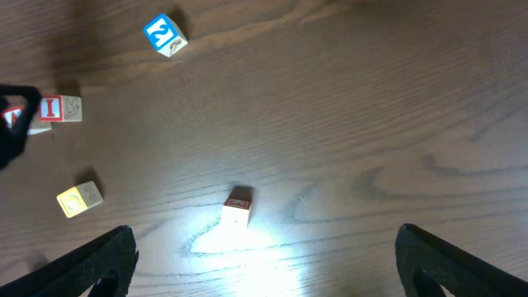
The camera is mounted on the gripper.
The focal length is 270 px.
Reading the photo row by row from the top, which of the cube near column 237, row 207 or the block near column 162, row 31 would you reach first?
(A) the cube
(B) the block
(B)
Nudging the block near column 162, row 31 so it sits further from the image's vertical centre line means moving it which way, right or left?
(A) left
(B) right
(A)
